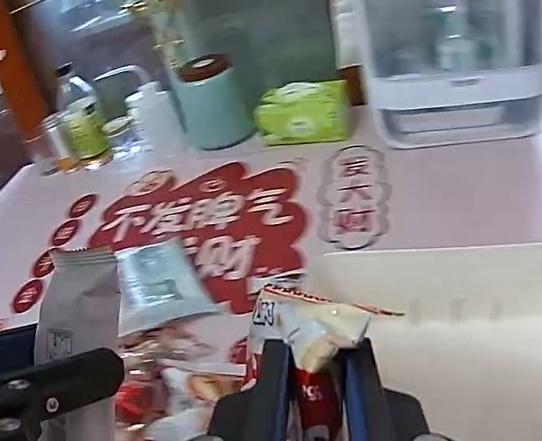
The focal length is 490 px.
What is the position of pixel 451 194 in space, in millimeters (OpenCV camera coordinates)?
(212, -31, 549)

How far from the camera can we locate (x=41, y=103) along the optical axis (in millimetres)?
882

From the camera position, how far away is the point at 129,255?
0.545 metres

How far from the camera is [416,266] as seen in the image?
37.7cm

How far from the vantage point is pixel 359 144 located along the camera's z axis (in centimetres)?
68.6

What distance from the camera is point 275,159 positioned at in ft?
2.320

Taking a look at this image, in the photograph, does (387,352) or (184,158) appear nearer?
(387,352)

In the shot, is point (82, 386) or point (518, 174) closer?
point (82, 386)

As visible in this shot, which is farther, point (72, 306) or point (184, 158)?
point (184, 158)

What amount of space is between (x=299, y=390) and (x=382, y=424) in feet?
0.095

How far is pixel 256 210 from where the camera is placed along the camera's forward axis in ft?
2.038

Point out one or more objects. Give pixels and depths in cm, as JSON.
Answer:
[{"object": "white bin", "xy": [474, 315], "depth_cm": 39.0}]

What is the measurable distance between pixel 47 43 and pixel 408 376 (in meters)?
0.841

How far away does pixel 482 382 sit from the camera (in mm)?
350

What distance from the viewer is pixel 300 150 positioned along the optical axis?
70.7cm

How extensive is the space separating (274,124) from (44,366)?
1.995 ft

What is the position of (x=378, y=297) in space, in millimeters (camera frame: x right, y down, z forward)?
(91, 65, 405)

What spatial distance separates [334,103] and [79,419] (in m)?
0.609
